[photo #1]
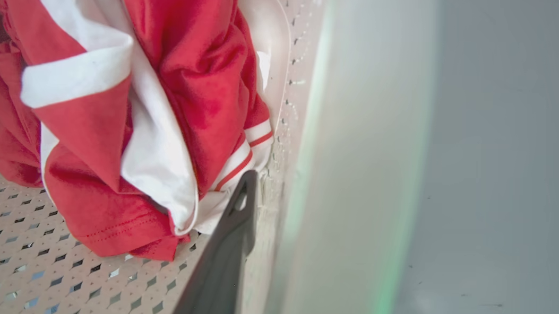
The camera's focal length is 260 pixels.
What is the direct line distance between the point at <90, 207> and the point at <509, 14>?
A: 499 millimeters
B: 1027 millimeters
A
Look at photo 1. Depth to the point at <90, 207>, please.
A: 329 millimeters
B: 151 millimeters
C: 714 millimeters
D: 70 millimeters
B
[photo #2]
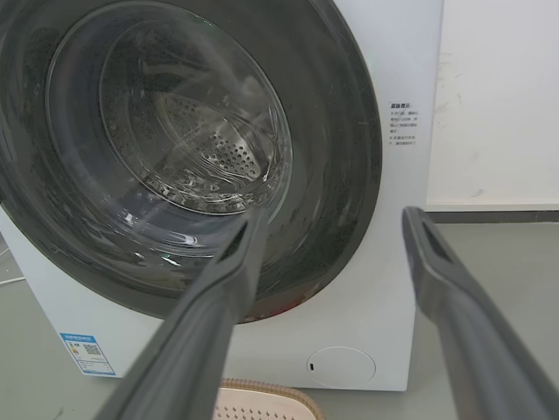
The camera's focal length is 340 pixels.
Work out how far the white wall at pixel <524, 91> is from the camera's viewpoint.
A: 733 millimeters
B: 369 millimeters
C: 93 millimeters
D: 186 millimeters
A
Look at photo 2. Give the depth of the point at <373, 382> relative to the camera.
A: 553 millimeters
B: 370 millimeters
A
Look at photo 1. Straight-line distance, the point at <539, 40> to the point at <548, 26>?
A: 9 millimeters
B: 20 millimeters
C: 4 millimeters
B
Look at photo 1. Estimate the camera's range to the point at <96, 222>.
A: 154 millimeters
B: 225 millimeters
A
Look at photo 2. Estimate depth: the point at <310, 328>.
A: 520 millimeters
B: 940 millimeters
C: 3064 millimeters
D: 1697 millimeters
A
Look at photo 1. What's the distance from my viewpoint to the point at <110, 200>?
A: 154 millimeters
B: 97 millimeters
A
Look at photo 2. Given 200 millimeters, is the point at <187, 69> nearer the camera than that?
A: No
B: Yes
A
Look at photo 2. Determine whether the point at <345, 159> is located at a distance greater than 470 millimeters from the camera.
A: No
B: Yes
A
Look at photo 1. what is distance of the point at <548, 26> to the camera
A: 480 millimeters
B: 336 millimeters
B
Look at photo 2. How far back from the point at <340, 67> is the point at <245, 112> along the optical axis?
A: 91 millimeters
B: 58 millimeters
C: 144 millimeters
C
